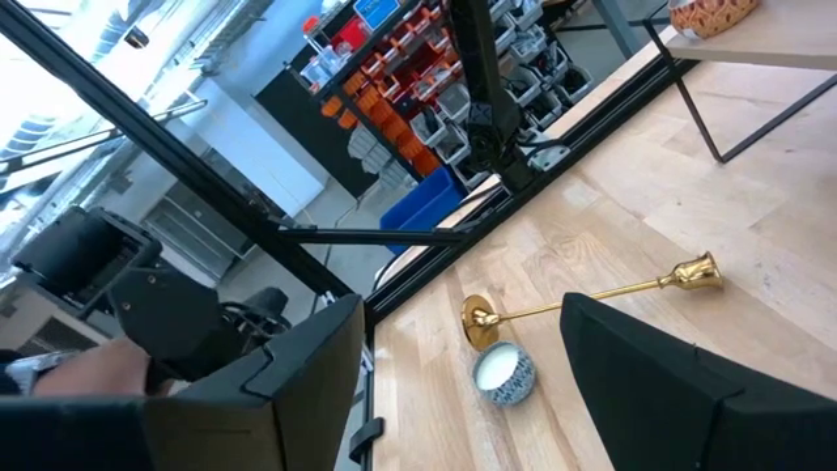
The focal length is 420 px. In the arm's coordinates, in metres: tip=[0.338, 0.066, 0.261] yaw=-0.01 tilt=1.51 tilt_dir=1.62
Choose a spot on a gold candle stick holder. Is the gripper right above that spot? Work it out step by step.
Gold candle stick holder: at (696, 274)
Going straight down, the gripper lands: below the image
Error right in the image: about 0.080 m
Error up in the image: about 0.214 m
Image right, in the arm's axes = (cos(yaw), sin(yaw)) = (cos(-0.01), sin(-0.01)) = (1.000, -0.010)
Image up, in the arm's axes = (-sin(yaw), cos(yaw)) = (0.010, 1.000)
Move = error right * image right + error up * image up = 0.080 * (1.000, -0.010) + 0.214 * (0.010, 1.000) = (0.082, 0.213) m
Target = tip + move = (0.338, 0.066) + (0.082, 0.213) = (0.420, 0.279) m
Distance to move = sqrt(0.082^2 + 0.213^2) = 0.228 m
Lined up (within 0.02 m)? 0.228 >= 0.02, so no
